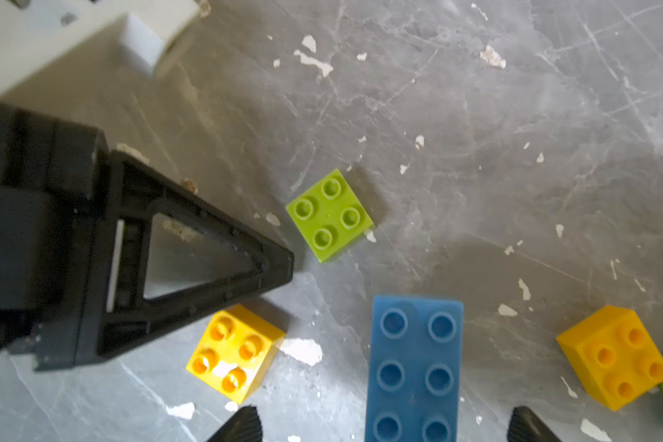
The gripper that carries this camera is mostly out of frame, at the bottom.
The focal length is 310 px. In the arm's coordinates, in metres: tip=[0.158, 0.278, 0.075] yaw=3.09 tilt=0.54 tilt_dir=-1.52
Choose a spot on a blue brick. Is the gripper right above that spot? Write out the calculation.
Blue brick: pixel (414, 389)
Spot straight below the gripper: (380, 422)
Gap right in the image ≈ 0.010 m
Gap up in the image ≈ 0.011 m
Image right, in the arm's axes = (cos(yaw), sin(yaw)) = (cos(3.09), sin(3.09)) = (-0.999, 0.052)
Image up, in the arm's axes = (-sin(yaw), cos(yaw)) = (-0.052, -0.999)
Move = gap right · image right + gap up · image up = 0.010 · (-0.999, 0.052) + 0.011 · (-0.052, -0.999) = (-0.011, -0.010) m
New position = tip + move = (0.158, 0.278) + (-0.011, -0.010) = (0.147, 0.268) m
Distance to move = √((-0.011)² + (-0.010)²) = 0.015 m
Lined up (within 0.02 m)? 0.015 < 0.02, so yes
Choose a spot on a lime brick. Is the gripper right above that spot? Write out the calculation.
Lime brick: pixel (330, 213)
Spot straight below the gripper: (380, 422)
Gap right in the image ≈ -0.028 m
Gap up in the image ≈ 0.069 m
Image right, in the arm's axes = (cos(yaw), sin(yaw)) = (cos(3.09), sin(3.09)) = (-0.999, 0.052)
Image up, in the arm's axes = (-sin(yaw), cos(yaw)) = (-0.052, -0.999)
Move = gap right · image right + gap up · image up = -0.028 · (-0.999, 0.052) + 0.069 · (-0.052, -0.999) = (0.024, -0.070) m
New position = tip + move = (0.158, 0.278) + (0.024, -0.070) = (0.182, 0.208) m
Distance to move = √(0.024² + (-0.070)²) = 0.074 m
Lined up (within 0.02 m)? 0.074 ≥ 0.02, so no
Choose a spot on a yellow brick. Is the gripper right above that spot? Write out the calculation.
Yellow brick: pixel (236, 350)
Spot straight below the gripper: (380, 422)
Gap right in the image ≈ -0.070 m
Gap up in the image ≈ 0.007 m
Image right, in the arm's axes = (cos(yaw), sin(yaw)) = (cos(3.09), sin(3.09)) = (-0.999, 0.052)
Image up, in the arm's axes = (-sin(yaw), cos(yaw)) = (-0.052, -0.999)
Move = gap right · image right + gap up · image up = -0.070 · (-0.999, 0.052) + 0.007 · (-0.052, -0.999) = (0.070, -0.011) m
New position = tip + move = (0.158, 0.278) + (0.070, -0.011) = (0.228, 0.267) m
Distance to move = √(0.070² + (-0.011)²) = 0.071 m
Lined up (within 0.02 m)? 0.071 ≥ 0.02, so no
